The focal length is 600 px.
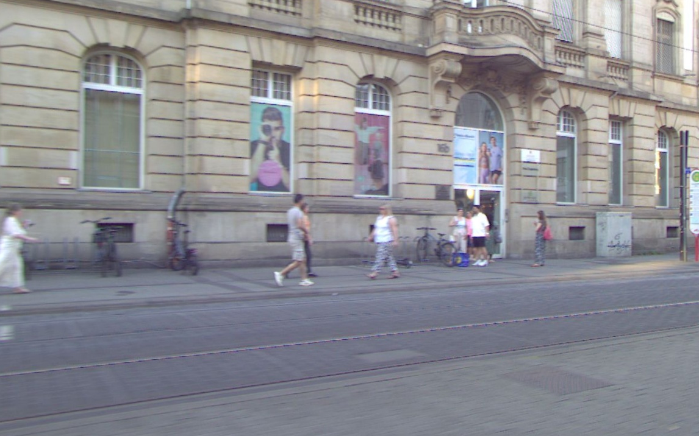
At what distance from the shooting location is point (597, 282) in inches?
505

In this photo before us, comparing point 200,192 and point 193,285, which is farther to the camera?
point 200,192

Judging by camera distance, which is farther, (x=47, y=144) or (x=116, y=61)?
(x=116, y=61)

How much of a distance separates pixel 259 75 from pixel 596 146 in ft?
44.5

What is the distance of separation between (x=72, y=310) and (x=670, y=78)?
26868mm

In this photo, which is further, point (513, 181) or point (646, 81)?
point (646, 81)

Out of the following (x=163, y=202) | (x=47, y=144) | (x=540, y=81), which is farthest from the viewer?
(x=540, y=81)

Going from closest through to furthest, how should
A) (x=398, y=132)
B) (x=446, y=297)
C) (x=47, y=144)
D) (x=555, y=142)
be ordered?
(x=446, y=297), (x=47, y=144), (x=398, y=132), (x=555, y=142)

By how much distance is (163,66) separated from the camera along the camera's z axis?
1580 cm

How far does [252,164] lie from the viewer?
55.4ft

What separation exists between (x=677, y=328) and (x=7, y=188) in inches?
546

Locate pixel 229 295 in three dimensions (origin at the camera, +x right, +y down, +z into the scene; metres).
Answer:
(-2.02, 1.25, 10.18)

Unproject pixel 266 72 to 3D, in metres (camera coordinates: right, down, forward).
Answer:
(-2.34, -4.01, 17.10)

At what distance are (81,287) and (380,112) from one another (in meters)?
10.7

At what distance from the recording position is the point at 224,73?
15.9 m

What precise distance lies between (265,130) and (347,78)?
2804 mm

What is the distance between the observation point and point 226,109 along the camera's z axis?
52.5 feet

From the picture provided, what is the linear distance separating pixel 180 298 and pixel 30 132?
24.1 feet

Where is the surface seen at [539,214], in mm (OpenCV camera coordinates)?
(5726, -96, 17934)

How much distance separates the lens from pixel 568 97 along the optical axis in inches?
868

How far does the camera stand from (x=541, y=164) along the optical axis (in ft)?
70.7

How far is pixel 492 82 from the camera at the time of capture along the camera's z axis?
66.6ft

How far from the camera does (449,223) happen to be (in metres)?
18.9
